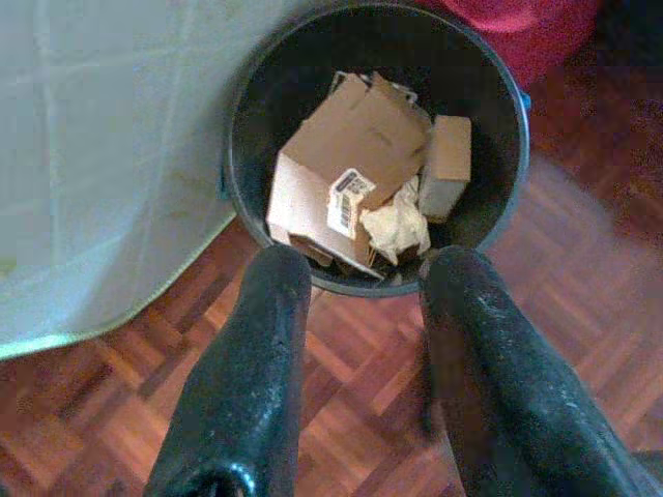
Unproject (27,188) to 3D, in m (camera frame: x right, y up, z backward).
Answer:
(-0.169, 0.033, -0.232)

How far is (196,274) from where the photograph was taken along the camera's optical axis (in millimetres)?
557

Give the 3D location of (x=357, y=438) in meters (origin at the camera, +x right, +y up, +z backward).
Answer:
(0.041, -0.264, -0.568)

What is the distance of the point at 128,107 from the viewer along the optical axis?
249 mm

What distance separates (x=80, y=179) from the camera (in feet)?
0.848

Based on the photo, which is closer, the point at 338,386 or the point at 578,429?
the point at 578,429

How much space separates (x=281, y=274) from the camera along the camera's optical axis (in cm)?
8.4

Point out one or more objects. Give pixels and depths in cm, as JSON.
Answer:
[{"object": "white barcode sticker", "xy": [348, 198], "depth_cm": 43.0}, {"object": "black bin", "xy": [377, 144], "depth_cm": 40.4}]

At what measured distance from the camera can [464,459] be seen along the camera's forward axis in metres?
0.070

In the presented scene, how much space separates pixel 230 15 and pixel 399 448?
54.4 centimetres

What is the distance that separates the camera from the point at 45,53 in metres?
0.187

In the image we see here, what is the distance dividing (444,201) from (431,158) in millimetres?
44

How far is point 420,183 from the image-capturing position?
0.418 metres

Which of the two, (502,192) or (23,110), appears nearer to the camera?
(23,110)

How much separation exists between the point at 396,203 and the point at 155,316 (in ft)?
1.167

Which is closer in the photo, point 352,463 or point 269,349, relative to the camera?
point 269,349

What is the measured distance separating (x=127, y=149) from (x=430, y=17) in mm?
264

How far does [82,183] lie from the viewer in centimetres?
26.1
